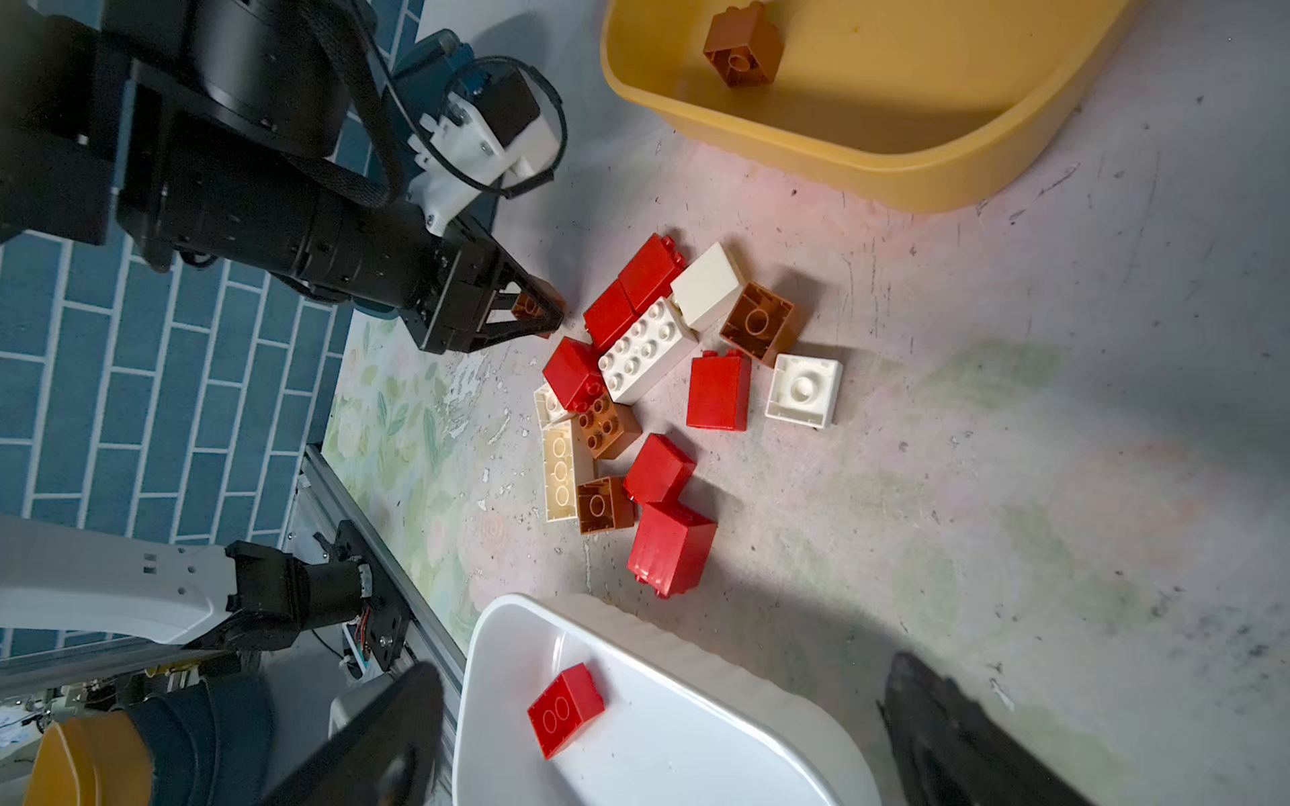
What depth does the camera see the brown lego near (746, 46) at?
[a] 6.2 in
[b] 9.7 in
b
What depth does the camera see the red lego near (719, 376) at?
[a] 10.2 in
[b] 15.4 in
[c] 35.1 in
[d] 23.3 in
a
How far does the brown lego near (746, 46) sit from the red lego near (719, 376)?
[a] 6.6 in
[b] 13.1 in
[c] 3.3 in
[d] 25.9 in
a
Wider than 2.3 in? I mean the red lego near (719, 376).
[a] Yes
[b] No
b
